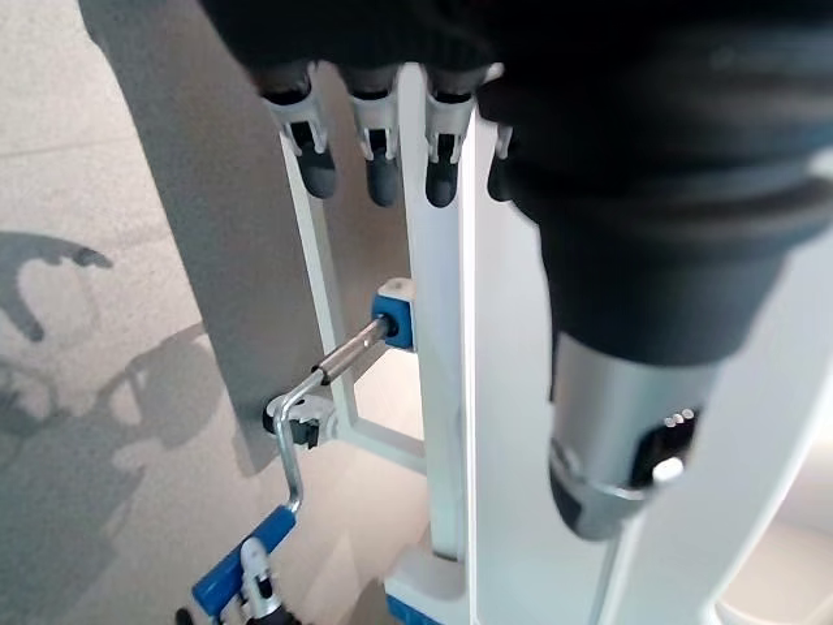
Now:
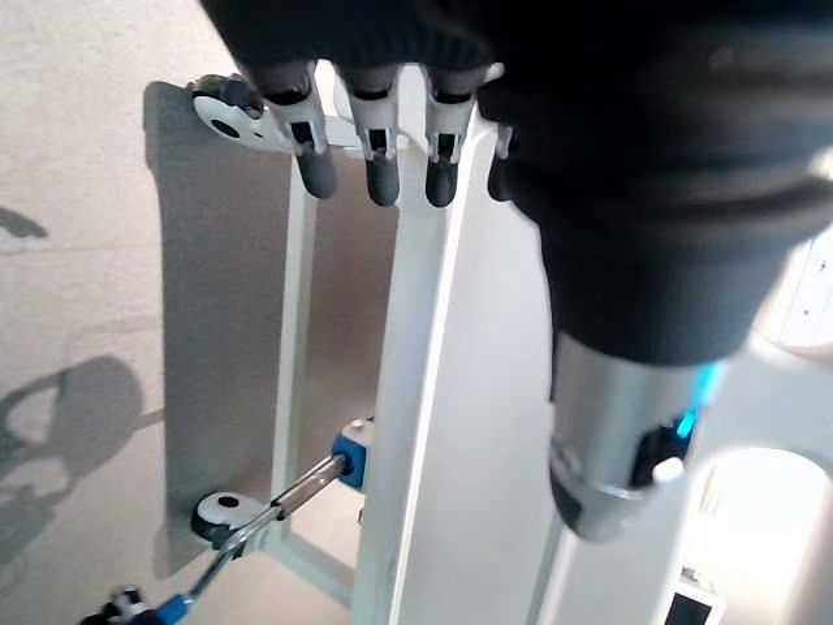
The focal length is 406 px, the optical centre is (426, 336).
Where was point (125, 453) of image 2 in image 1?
[179, 367]
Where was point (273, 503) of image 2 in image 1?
[315, 367]
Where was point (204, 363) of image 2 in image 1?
[229, 268]
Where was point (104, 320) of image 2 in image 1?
[109, 232]
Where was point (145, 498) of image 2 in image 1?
[213, 407]
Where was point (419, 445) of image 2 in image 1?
[465, 265]
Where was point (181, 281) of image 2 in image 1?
[175, 178]
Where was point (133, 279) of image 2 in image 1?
[122, 181]
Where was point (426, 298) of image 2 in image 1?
hidden
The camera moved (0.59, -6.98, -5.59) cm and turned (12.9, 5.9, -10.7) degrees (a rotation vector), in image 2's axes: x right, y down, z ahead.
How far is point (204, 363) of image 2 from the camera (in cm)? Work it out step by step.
Match in image 1: (229, 268)
Lens distortion: small
Without the rotation = (229, 268) rotated by (-12.9, -5.9, 10.7) degrees = (188, 318)
Disparity in y = 318 - 363 = -45 px
Pixels from centre = 318 - 336 = -18 px
Depth = (focal length × move down - pixels from centre × move ahead) / disparity = (406 × (-6.98) - (-18) × (-5.59)) / (-45) = (-2833.88 - 100.62) / (-45) = -2934.5 / (-45) = 65.2 cm
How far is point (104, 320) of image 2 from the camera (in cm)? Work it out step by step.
Match in image 1: (109, 232)
Lens distortion: small
Without the rotation = (109, 232) rotated by (-12.9, -5.9, 10.7) degrees = (72, 258)
Disparity in y = 258 - 320 = -62 px
Pixels from centre = 258 - 336 = -78 px
Depth = (focal length × move down - pixels from centre × move ahead) / disparity = (406 × (-6.98) - (-78) × (-5.59)) / (-62) = (-2833.88 - 436.02) / (-62) = -3269.9 / (-62) = 52.7 cm
